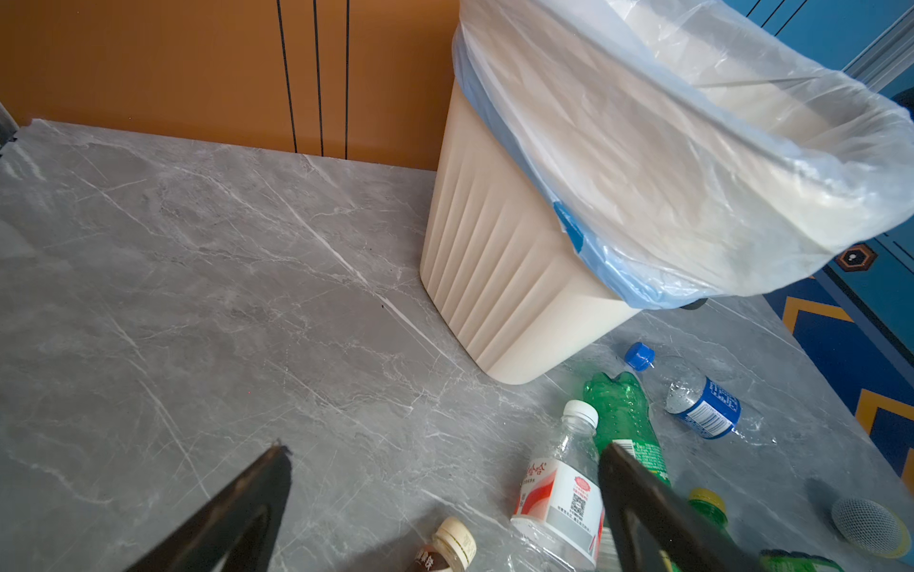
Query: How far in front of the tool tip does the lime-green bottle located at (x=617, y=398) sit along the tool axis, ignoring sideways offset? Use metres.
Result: 0.180
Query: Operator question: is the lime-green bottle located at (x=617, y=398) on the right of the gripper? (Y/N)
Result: Y.
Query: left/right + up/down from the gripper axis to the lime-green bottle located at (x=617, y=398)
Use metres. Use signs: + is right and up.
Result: (0.178, -0.160)
